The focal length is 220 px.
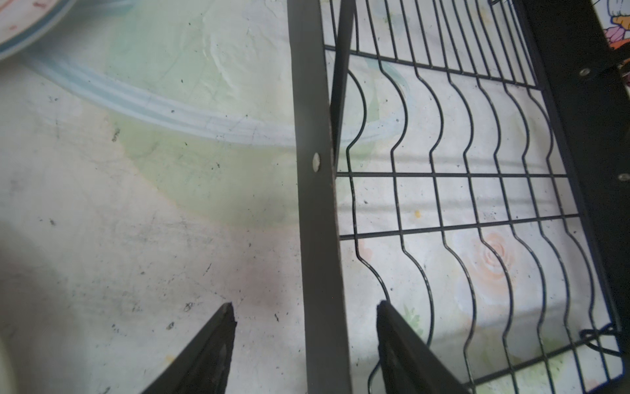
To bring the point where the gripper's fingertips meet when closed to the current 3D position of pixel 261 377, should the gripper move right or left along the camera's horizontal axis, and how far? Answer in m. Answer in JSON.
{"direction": "left", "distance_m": 0.026}

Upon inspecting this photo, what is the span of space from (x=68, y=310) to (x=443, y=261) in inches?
9.30

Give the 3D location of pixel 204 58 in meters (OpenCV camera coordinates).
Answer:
(-0.073, -0.087, 0.158)

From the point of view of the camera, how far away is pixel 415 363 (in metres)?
0.066

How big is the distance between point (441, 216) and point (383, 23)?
17.3 cm

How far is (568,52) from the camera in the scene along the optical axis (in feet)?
0.806

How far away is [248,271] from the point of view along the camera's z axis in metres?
0.137

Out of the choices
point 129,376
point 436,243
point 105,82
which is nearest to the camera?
point 129,376

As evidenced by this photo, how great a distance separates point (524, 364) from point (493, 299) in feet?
0.170

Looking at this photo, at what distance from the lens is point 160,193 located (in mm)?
132

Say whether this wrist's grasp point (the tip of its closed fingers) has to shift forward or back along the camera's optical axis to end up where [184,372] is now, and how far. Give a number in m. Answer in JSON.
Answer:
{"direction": "back", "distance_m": 0.035}

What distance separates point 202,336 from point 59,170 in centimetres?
12.4

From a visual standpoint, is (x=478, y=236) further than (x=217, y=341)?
Yes

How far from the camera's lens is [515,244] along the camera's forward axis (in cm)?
19.9

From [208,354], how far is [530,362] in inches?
10.00

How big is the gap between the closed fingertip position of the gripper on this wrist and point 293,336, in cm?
5.5

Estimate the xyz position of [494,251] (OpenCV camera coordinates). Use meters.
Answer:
(0.162, 0.050, 0.190)

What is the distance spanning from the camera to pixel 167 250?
0.417 ft

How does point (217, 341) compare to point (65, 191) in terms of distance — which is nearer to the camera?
point (217, 341)

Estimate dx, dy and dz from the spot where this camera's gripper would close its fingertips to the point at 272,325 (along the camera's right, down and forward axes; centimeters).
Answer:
(-2.0, 2.6, 4.0)

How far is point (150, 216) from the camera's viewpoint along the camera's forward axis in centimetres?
12.8

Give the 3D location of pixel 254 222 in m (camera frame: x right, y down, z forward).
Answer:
(-0.035, 0.020, 0.144)

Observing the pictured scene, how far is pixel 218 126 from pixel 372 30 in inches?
6.41

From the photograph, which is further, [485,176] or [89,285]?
[485,176]

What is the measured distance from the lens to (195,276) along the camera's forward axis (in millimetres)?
128

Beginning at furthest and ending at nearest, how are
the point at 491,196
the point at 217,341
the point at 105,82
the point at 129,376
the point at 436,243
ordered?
the point at 491,196 > the point at 436,243 > the point at 105,82 > the point at 129,376 > the point at 217,341

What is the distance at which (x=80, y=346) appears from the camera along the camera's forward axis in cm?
10.8
